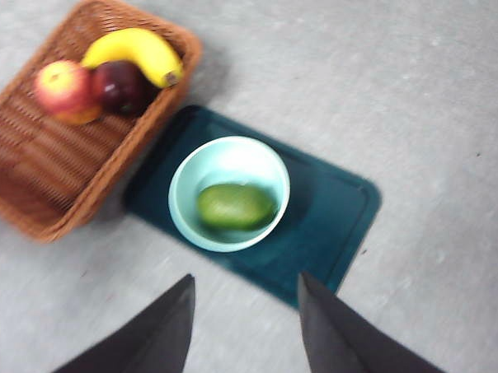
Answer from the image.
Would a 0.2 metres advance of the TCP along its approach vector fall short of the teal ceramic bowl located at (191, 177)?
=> yes
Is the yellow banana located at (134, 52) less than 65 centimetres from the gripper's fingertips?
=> yes
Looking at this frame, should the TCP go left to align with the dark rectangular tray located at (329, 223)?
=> no
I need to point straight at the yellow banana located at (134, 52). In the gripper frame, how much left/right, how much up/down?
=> left 12.5 centimetres, then up 7.2 centimetres
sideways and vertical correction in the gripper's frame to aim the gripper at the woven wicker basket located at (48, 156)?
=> left 24.9 centimetres, then down 5.1 centimetres
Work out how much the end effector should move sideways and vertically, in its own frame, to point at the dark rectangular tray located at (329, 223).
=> right 9.1 centimetres, then down 10.1 centimetres
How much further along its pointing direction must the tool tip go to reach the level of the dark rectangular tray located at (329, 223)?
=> 26.0 centimetres
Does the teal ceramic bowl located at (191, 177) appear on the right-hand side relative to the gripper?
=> no
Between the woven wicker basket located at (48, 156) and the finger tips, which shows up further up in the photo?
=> the woven wicker basket located at (48, 156)
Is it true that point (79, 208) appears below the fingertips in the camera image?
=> no
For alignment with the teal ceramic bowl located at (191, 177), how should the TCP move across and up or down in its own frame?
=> left 5.7 centimetres, then down 5.2 centimetres
